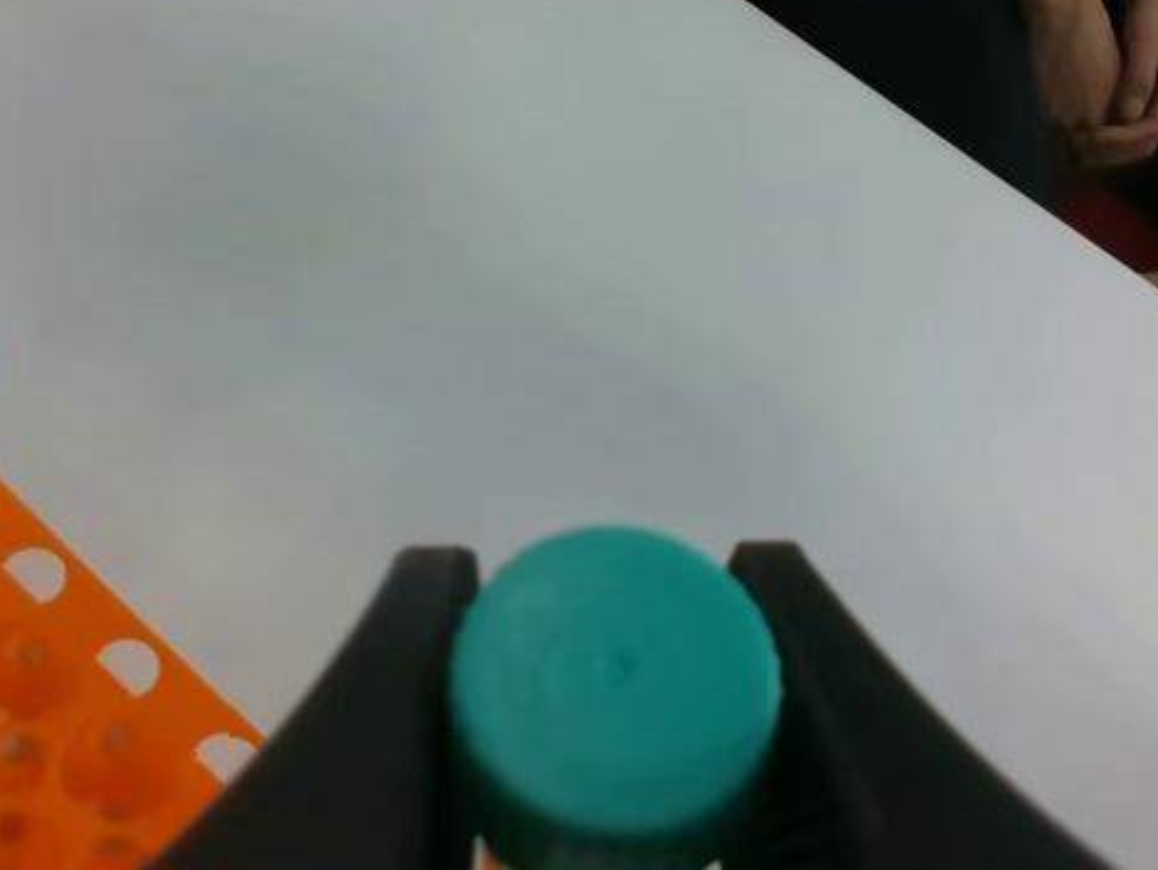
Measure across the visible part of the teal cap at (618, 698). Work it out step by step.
True size ≈ 2.1 cm
Opposite edges: (452, 698), (779, 698)
Apparent size = 779 − 452 = 327 px
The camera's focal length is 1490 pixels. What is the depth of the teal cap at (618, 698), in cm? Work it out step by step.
Distance = focal length × true size ÷ apparent size = 1490 × 2.1 ÷ 327 = 9.6 cm
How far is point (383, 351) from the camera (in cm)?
49.6
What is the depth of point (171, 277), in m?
0.49
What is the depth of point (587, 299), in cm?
53.5
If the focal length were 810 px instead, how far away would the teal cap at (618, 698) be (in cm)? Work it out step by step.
Distance = focal length × true size ÷ apparent size = 810 × 2.1 ÷ 327 = 5.2 cm
